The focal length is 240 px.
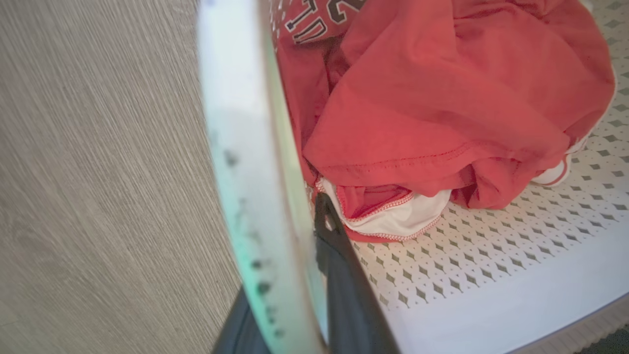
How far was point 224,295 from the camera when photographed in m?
0.247

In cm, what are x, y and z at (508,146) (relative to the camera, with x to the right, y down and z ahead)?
(11.4, -1.2, 13.6)

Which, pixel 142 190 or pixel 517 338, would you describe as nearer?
pixel 517 338

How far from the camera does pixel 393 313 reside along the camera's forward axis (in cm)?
13.3

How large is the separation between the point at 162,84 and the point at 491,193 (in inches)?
10.13

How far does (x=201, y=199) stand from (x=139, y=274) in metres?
0.102

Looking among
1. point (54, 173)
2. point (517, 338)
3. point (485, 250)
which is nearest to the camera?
point (517, 338)

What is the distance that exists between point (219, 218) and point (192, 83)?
0.394 feet

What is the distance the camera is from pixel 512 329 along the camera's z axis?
116 millimetres

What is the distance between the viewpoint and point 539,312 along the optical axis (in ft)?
0.394

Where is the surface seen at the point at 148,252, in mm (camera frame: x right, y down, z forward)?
(-155, 80, 221)

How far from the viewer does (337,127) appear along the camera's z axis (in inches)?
5.26

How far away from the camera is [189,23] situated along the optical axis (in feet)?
0.583

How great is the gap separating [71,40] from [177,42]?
7.6cm

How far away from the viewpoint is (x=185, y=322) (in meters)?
0.251

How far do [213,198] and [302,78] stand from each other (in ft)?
0.457

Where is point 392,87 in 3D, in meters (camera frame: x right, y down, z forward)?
(0.039, -0.039, 0.116)

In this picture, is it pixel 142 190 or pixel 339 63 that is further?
pixel 142 190

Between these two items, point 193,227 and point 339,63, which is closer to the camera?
point 339,63

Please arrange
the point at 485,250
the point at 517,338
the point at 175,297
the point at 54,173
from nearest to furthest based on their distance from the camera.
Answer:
the point at 517,338 < the point at 485,250 < the point at 54,173 < the point at 175,297

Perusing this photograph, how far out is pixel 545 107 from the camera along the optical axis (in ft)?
0.475

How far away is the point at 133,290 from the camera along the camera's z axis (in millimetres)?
231

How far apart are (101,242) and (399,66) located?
27.9 centimetres
